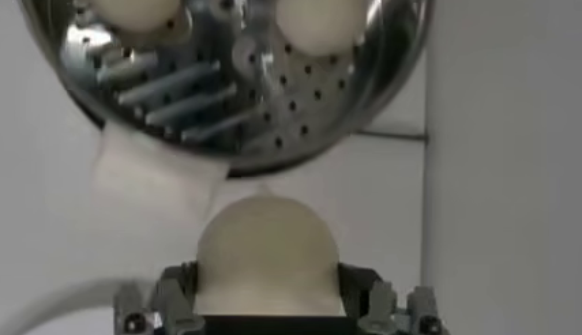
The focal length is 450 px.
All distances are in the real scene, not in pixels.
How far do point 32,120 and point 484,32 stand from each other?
49.6 centimetres

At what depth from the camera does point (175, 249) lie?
46.8cm

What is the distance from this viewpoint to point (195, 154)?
0.276 m

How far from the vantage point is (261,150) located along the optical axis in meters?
0.363

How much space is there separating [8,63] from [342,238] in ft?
1.359

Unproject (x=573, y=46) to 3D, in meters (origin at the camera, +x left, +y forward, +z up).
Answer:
(-0.237, 0.406, 0.102)

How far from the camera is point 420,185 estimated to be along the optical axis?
561mm

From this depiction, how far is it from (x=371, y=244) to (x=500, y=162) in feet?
0.526

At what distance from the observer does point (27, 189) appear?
1.440 ft

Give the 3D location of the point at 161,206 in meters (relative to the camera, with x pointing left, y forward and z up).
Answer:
(0.086, 0.291, -0.026)

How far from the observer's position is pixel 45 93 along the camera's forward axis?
46.1 cm

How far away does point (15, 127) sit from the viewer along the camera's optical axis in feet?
1.464

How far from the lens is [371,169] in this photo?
1.795ft

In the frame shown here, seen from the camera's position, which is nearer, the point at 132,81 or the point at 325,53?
the point at 132,81

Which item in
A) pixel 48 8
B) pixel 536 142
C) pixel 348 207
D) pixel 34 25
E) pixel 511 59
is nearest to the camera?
pixel 34 25

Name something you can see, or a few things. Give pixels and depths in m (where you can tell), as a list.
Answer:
- bun (267,251)
- basket (394,45): 0.355 m

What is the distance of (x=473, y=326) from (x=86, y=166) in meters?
0.430

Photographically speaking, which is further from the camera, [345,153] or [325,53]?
[345,153]
